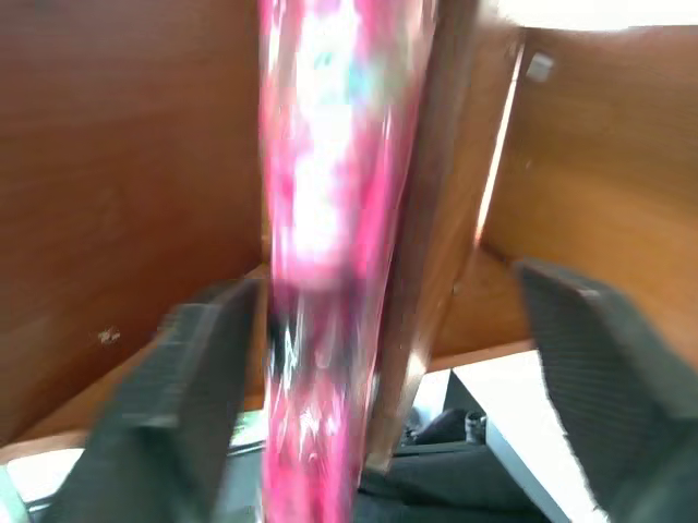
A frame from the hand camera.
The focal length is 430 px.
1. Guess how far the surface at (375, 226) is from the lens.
~8.1 centimeters
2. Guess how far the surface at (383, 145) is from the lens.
~7.5 centimeters
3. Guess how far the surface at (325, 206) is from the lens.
~7.7 centimeters
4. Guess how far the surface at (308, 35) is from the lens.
~6.8 centimeters
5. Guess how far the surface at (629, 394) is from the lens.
~6.4 centimeters
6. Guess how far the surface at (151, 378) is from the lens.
~6.4 centimeters
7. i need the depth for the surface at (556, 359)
~8.6 centimeters
